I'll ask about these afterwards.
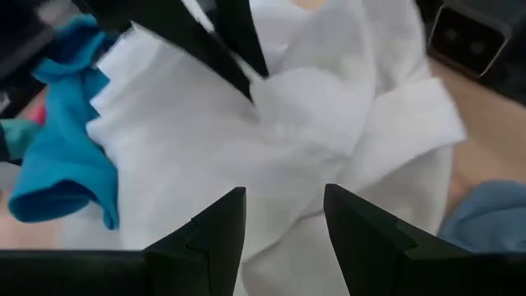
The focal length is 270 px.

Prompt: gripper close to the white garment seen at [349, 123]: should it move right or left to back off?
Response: left

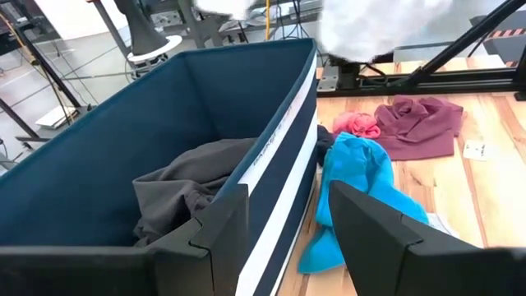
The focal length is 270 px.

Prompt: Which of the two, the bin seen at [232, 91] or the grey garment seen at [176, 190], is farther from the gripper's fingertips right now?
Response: bin

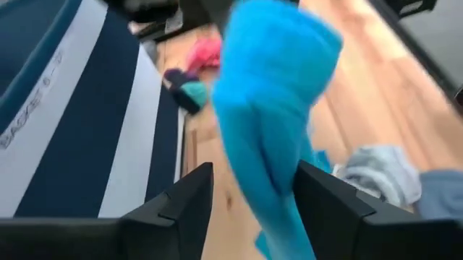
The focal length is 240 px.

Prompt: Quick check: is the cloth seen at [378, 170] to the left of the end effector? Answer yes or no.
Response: no

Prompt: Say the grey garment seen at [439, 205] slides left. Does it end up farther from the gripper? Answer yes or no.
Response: no

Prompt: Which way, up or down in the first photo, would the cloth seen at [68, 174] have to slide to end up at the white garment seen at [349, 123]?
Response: up

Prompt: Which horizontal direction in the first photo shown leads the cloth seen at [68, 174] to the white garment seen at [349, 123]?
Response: right

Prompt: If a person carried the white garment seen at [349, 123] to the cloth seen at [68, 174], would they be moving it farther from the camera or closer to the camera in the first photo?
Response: farther

